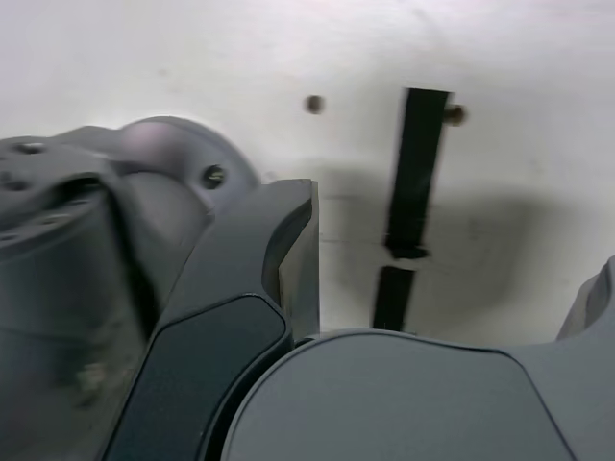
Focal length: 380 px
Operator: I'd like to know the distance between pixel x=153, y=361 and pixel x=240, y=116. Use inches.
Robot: My estimate is 5.6 in.
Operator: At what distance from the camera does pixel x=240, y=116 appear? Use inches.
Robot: I'd estimate 7.2 in.
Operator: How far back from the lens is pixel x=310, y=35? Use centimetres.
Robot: It's 15.8 cm away.
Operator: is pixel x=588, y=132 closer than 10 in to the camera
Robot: Yes.
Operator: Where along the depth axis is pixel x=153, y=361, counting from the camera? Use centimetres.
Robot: It's roughly 6.5 cm from the lens.
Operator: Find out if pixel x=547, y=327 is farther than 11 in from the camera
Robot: No.
